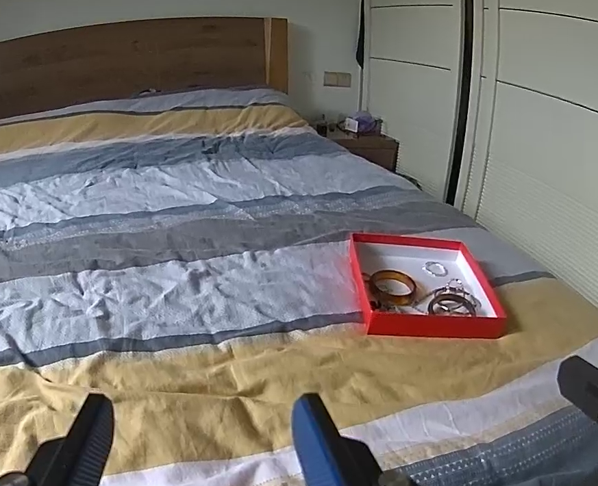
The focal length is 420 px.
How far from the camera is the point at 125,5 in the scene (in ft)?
5.454

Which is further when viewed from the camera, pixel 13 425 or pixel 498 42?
pixel 498 42

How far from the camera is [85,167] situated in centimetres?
109.6

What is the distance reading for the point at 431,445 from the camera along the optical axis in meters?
0.356

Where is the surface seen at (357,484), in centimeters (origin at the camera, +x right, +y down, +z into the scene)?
(1.5, 5.0, 7.9)

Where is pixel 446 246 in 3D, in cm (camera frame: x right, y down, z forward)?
(25.8, 0.1, 70.2)

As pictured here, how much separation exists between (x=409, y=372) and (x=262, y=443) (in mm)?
196

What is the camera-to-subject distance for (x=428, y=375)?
18.12 inches

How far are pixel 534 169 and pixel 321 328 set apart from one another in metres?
1.264

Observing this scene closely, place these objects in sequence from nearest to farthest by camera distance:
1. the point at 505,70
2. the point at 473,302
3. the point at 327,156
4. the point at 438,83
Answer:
the point at 473,302
the point at 327,156
the point at 505,70
the point at 438,83

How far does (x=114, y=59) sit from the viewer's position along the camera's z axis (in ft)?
5.602

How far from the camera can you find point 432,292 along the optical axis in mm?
623

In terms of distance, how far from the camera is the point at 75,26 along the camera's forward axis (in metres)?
1.597

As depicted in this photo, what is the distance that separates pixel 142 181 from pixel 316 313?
0.664 meters

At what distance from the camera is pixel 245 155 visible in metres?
1.265

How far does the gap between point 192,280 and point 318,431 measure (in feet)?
1.707

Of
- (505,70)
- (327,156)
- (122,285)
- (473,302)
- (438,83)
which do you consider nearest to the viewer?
(122,285)

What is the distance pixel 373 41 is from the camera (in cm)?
215.6

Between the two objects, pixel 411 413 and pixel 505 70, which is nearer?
pixel 411 413

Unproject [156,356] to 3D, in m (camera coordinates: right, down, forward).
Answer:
(-0.160, 0.129, 0.446)

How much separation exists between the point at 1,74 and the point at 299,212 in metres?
1.667

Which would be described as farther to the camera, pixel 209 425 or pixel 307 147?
pixel 307 147
